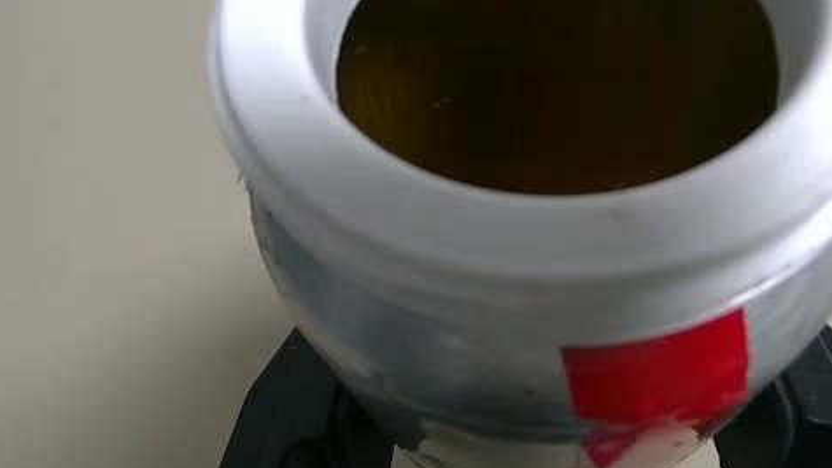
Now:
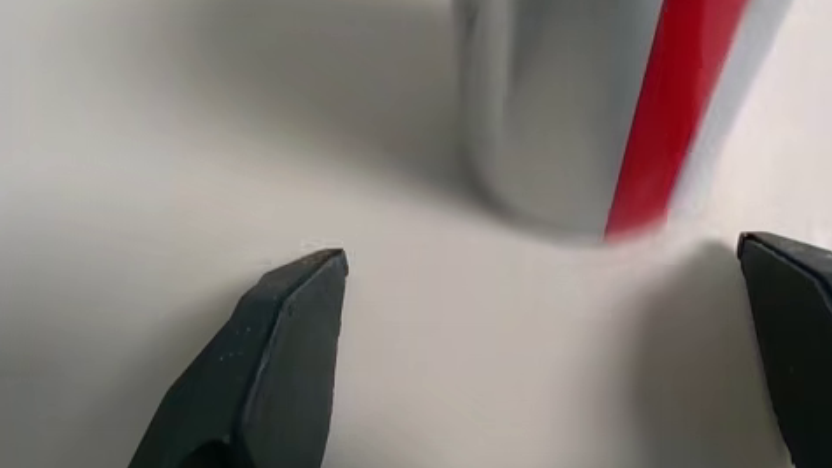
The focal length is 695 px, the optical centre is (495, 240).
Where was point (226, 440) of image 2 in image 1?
on the gripper
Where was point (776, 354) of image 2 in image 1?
on the gripper
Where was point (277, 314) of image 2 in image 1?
on the gripper
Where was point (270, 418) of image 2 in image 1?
on the gripper
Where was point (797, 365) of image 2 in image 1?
on the gripper
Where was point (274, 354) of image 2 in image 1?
on the gripper
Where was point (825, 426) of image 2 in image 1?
on the gripper
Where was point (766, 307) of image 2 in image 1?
out of view
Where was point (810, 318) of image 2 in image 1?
on the gripper
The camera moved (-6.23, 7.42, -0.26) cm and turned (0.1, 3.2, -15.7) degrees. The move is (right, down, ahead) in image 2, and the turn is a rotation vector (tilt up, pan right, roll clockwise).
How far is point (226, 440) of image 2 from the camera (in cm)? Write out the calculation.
Match in image 1: it moves with the camera, so can't triangulate
Depth by eye: about 7.7 cm
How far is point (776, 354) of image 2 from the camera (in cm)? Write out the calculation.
Match in image 1: it moves with the camera, so can't triangulate
Depth by eye: about 11.1 cm
